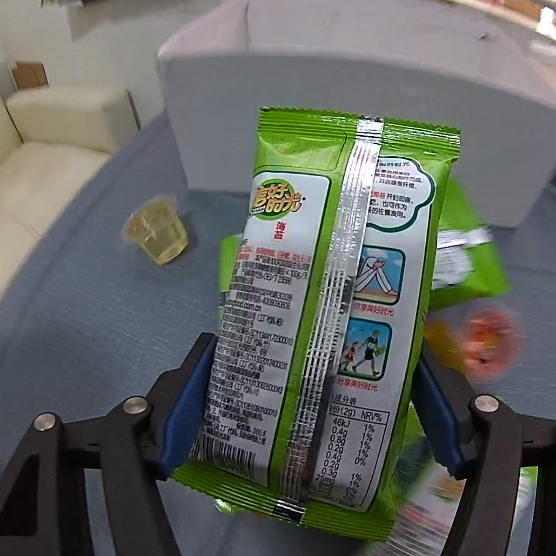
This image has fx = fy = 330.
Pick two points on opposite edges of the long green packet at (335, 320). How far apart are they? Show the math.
True size: about 6.0 cm
Endpoints: (225, 301), (422, 335)
Size in the image = sqrt((422 - 225)^2 + (335 - 301)^2) = 200 px
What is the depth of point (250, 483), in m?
0.084
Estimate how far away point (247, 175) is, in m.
0.244
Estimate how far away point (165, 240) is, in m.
0.216
